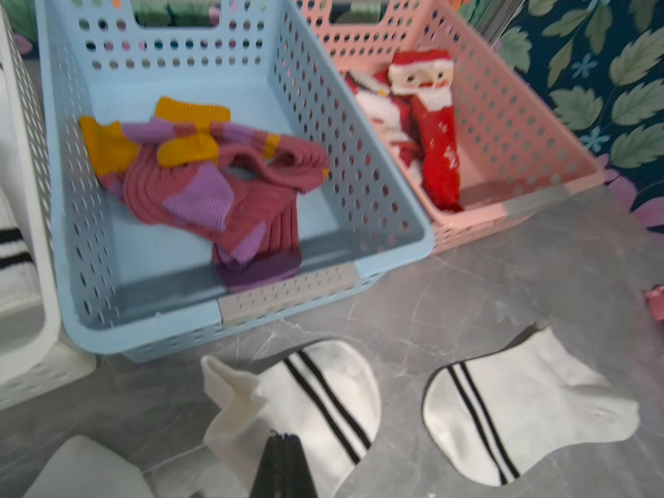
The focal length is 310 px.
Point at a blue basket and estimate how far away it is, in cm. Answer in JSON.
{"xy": [146, 302], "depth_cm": 22.7}
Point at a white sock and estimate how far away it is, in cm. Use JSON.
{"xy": [516, 404], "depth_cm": 25.4}
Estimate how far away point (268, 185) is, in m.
0.248
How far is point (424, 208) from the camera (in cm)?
21.6
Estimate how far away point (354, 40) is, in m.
0.387
